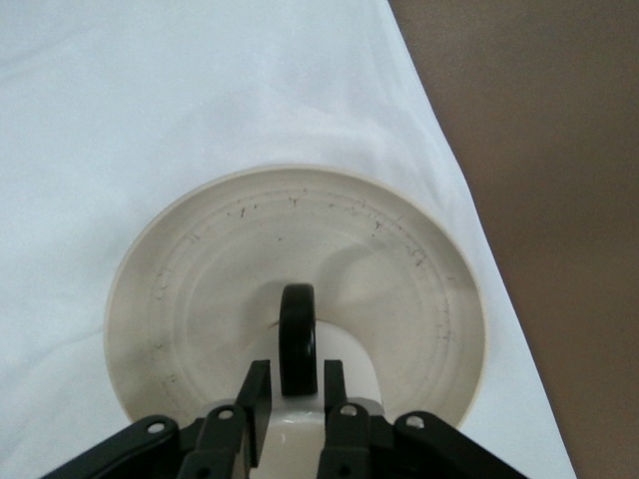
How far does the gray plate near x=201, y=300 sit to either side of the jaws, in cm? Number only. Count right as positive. -6.5
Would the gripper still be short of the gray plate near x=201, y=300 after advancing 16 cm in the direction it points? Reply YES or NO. NO
